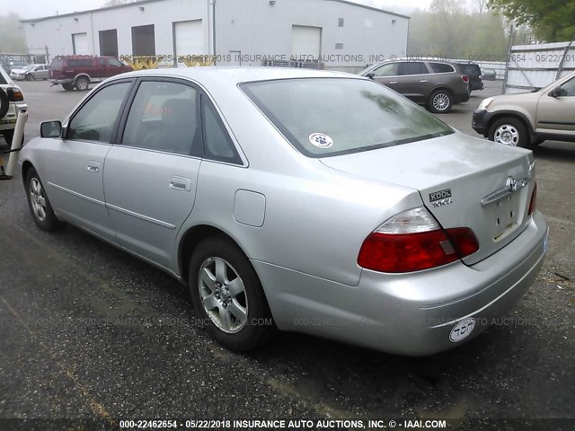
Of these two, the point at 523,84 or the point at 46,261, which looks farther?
the point at 523,84

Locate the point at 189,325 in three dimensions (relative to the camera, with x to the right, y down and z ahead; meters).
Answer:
(-0.63, 0.70, 3.11)

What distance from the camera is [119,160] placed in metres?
3.37

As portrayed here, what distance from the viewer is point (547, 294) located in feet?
11.2

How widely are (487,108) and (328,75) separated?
623cm

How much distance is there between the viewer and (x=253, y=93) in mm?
2775

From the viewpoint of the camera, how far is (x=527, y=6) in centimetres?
2014

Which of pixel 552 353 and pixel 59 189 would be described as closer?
pixel 552 353

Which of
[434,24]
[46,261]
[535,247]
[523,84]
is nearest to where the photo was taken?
[535,247]

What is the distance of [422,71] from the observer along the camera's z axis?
1528 centimetres

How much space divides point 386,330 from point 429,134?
57.7 inches

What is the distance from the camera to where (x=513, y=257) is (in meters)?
2.43

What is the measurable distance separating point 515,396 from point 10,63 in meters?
54.0

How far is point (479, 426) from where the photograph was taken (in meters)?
2.21

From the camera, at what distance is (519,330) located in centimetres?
299

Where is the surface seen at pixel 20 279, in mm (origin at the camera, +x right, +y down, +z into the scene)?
(-2078, 499, 3777)

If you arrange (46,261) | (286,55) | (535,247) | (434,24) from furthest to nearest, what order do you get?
(434,24) → (286,55) → (46,261) → (535,247)

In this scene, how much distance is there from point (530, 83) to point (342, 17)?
1027 inches

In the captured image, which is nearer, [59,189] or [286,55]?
[59,189]

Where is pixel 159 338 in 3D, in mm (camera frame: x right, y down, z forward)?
(-778, 751, 2953)

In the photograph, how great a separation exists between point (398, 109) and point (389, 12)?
4216 centimetres

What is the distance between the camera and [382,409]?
2328 millimetres

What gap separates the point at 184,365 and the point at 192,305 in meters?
0.73
